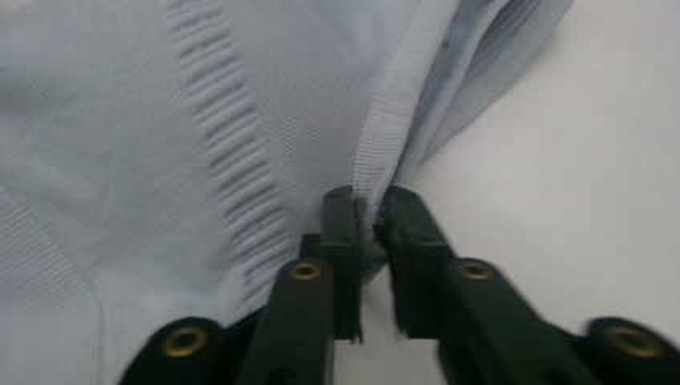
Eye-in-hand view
The real-world distance between the surface at x=295, y=170 and the surface at x=515, y=111 is approximately 5 in.
The distance between the lens and the surface at x=348, y=207 is 4 in.
The Euclidean distance from the surface at x=148, y=97 to the surface at x=530, y=198 measures 6 in.
